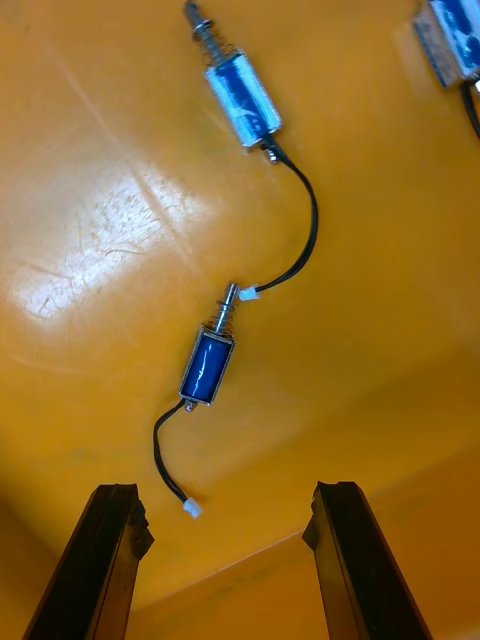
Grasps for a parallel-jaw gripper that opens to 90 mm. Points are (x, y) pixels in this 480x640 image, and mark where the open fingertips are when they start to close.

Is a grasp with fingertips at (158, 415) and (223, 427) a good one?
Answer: No

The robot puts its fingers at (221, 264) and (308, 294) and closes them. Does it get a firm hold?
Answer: No

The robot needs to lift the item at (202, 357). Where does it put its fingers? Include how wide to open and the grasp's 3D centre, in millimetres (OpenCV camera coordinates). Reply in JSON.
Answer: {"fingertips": [[169, 332], [253, 364]], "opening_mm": 39, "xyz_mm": [-8, 17, 171]}

